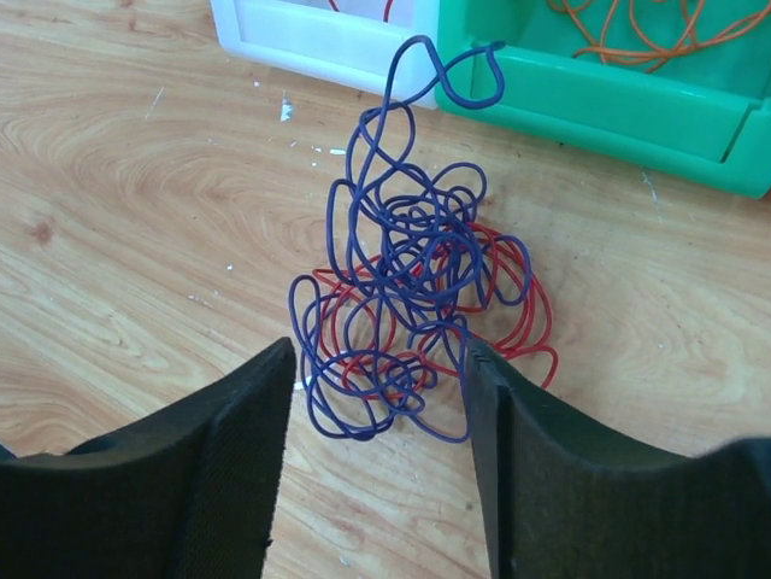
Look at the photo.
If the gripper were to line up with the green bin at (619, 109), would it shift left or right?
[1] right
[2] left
1
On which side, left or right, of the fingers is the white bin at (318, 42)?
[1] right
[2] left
2
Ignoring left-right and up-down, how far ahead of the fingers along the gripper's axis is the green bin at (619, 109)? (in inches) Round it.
3 inches.
